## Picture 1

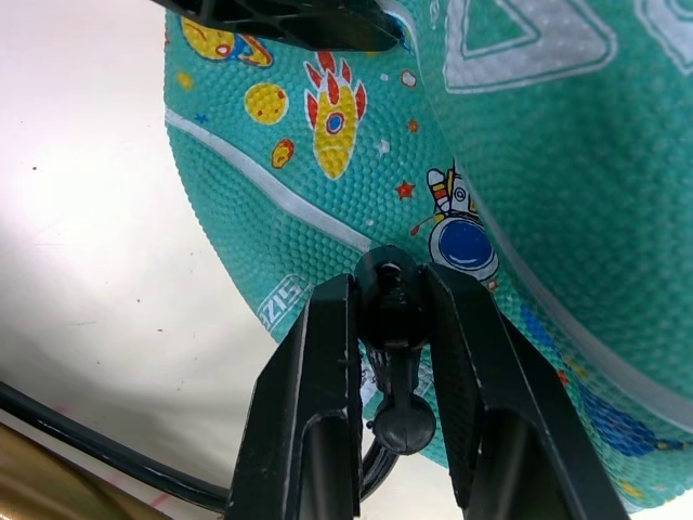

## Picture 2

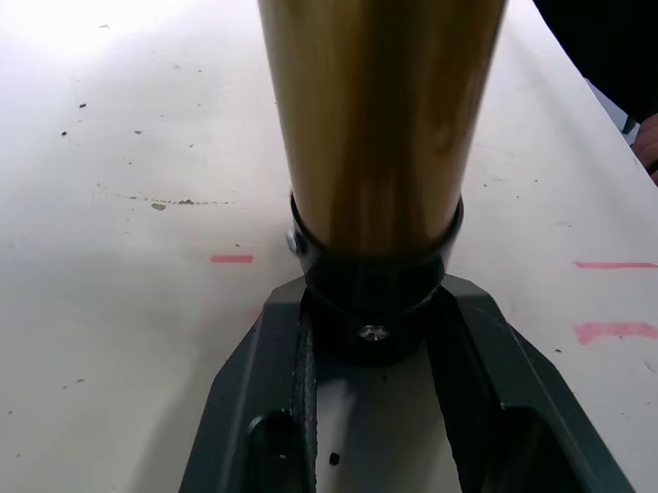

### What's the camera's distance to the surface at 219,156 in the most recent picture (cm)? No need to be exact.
13

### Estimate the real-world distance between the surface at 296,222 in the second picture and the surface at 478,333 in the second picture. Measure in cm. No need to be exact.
4

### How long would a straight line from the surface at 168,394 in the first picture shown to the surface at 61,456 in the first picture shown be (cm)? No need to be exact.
4

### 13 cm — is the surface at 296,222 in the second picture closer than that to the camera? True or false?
true

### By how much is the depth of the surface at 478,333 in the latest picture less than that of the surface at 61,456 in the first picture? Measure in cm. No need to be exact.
9

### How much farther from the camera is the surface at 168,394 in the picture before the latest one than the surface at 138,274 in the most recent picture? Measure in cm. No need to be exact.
7

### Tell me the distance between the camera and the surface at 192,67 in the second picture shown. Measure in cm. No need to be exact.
16

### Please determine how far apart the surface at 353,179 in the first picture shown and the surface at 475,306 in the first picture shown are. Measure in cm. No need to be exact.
5

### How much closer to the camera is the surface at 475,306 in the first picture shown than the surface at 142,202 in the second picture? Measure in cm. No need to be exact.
5

